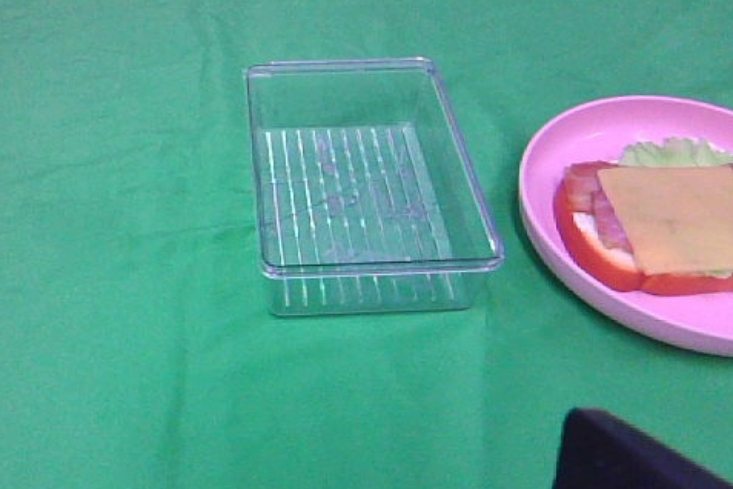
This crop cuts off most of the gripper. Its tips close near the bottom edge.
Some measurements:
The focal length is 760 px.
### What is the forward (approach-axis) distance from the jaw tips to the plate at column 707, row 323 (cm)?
Around 29.2cm.

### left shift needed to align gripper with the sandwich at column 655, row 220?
No.

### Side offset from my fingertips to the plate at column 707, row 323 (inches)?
10.3in to the right.

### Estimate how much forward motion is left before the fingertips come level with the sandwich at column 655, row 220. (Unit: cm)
Around 33.5cm.

